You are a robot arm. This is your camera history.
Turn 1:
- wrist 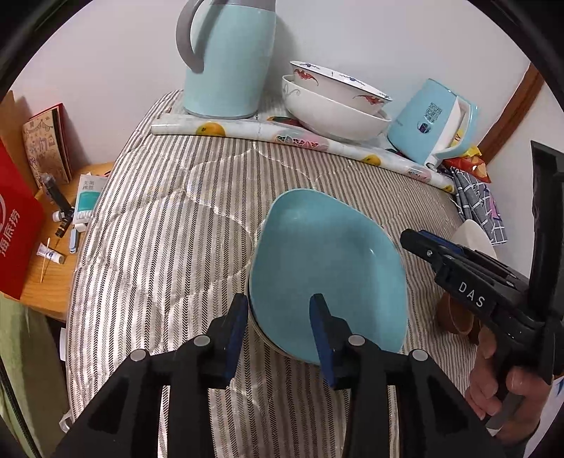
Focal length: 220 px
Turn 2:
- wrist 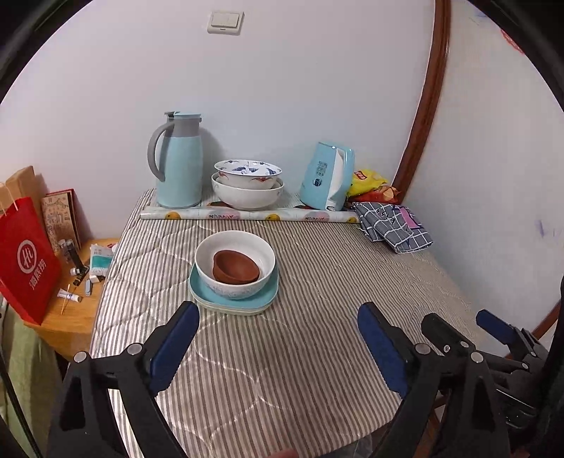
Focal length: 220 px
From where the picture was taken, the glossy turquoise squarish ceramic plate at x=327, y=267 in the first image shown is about 0.191 meters away.
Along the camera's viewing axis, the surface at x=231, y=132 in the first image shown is 0.250 meters out.
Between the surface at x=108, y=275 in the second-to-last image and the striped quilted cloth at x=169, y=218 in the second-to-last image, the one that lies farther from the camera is the striped quilted cloth at x=169, y=218 in the second-to-last image.
